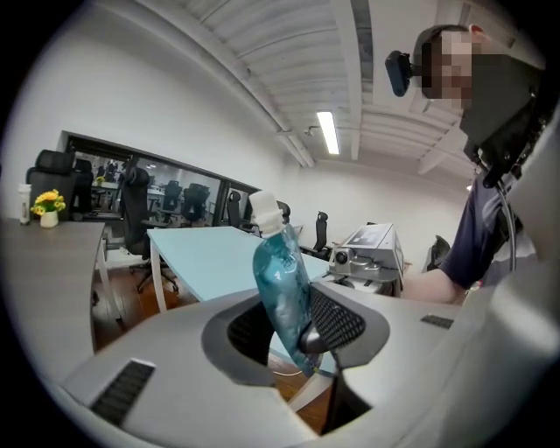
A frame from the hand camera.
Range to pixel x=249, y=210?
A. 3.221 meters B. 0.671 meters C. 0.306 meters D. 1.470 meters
A

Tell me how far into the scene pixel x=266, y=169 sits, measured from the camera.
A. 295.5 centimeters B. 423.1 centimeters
A

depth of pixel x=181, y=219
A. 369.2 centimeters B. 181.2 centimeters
B

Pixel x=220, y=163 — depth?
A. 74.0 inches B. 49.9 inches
A

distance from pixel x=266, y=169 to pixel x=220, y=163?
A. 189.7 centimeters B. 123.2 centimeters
B

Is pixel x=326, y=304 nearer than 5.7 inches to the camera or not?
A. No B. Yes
B

